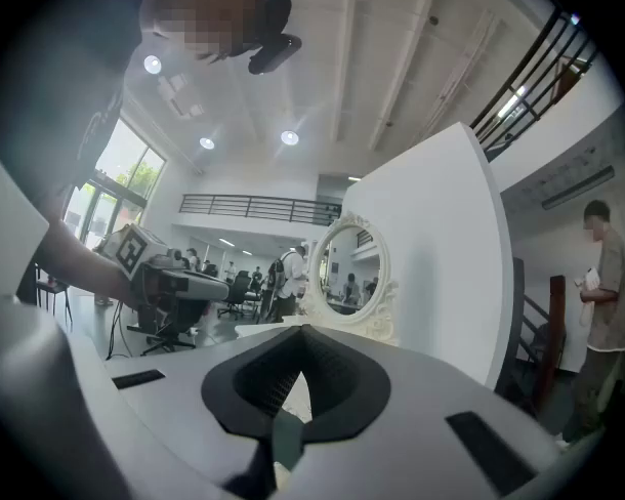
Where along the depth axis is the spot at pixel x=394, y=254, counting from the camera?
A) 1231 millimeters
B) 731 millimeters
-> A
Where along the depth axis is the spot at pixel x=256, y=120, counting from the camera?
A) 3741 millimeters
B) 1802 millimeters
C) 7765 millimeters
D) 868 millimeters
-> A
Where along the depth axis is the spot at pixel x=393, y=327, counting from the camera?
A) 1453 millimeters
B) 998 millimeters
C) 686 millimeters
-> C
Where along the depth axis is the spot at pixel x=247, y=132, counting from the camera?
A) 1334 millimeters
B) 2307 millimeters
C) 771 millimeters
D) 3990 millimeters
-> D
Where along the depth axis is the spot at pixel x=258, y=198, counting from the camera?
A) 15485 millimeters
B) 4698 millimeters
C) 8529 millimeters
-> B
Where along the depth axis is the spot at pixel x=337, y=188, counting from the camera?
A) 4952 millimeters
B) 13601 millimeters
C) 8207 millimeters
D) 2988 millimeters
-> A
